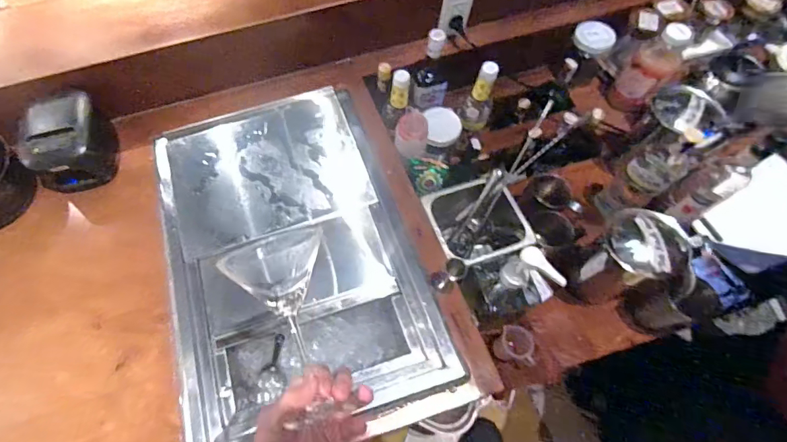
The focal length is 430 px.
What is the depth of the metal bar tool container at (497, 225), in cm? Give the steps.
Edge pixels: (437, 237), (517, 204)
Actual size ≈ 17.2 cm
Apparent size = √((517 - 437)² + (237 - 204)²) = 87 px
Depth = focal length · actual size / apparent size = 430 · 17.2 / 87 = 85.0 cm
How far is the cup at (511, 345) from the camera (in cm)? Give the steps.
Edge pixels: (492, 345), (535, 345)
Actual size ≈ 7.8 cm
Apparent size = 535 - 492 = 43 px
Depth = focal length · actual size / apparent size = 430 · 7.8 / 43 = 78.0 cm
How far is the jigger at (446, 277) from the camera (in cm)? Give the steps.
Edge pixels: (434, 289), (463, 262)
Actual size ≈ 6.7 cm
Apparent size = √((463 - 434)² + (289 - 262)²) = 40 px
Depth = focal length · actual size / apparent size = 430 · 6.7 / 40 = 72.0 cm
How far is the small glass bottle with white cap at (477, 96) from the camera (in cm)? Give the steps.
Edge pixels: (493, 61), (469, 131)
Actual size ≈ 15.4 cm
Apparent size = √((493 - 469)² + (131 - 61)²) = 74 px
Depth = focal length · actual size / apparent size = 430 · 15.4 / 74 = 89.5 cm
